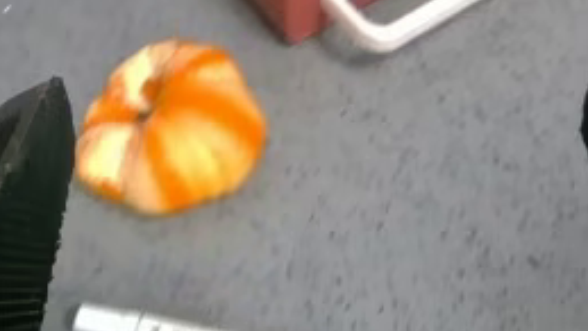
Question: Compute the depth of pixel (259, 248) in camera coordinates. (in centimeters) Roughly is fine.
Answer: Roughly 39 cm.

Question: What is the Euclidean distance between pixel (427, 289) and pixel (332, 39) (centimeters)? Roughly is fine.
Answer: Roughly 17 cm.

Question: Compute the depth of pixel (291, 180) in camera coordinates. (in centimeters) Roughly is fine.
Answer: Roughly 41 cm.

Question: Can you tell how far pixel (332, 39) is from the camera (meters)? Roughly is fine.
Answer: Roughly 0.45 m.

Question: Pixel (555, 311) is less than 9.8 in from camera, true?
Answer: No.

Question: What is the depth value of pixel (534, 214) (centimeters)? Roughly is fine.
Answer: Roughly 39 cm.

